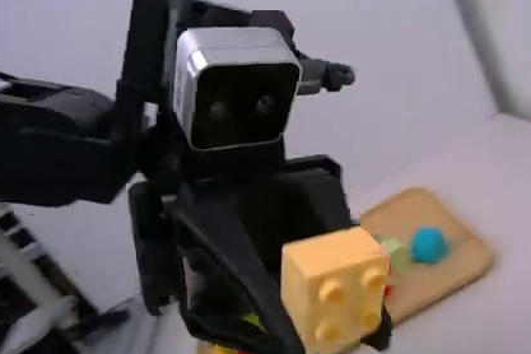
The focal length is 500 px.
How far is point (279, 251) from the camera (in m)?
0.245
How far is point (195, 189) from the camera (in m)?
0.212
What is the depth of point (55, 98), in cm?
27.2
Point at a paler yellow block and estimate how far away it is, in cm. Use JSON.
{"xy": [332, 271], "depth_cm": 16.5}
